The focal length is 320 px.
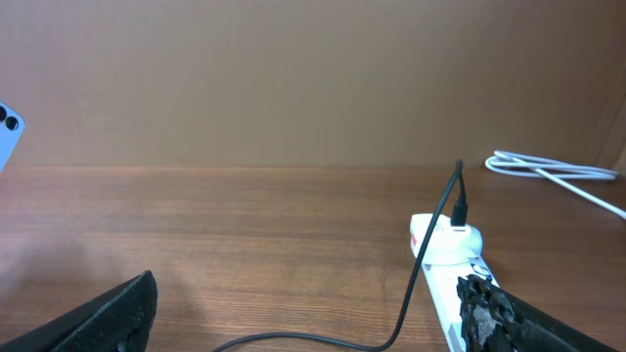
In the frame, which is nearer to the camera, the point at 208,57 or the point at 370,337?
the point at 370,337

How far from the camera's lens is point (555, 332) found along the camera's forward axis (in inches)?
2.43

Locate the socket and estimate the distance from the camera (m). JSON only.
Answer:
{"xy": [452, 301], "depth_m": 0.295}

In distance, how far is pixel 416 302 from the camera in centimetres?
32.6

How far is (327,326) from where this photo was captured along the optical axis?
30.3cm

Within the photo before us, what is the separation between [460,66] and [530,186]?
0.245 metres

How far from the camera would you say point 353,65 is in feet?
1.841

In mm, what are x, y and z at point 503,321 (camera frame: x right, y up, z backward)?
(46, -35, -75)

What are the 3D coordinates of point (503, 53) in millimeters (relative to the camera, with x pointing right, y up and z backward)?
(332, 210, -540)

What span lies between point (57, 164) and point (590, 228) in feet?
3.204

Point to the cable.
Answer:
(418, 261)

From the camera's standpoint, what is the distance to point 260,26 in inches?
21.30

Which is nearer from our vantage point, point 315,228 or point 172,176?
point 315,228

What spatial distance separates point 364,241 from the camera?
42.3 cm

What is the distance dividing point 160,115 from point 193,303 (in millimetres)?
420

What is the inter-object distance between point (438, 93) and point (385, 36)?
142mm

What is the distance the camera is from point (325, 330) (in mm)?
299

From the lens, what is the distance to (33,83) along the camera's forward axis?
1.994 feet

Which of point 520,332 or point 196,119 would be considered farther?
point 196,119
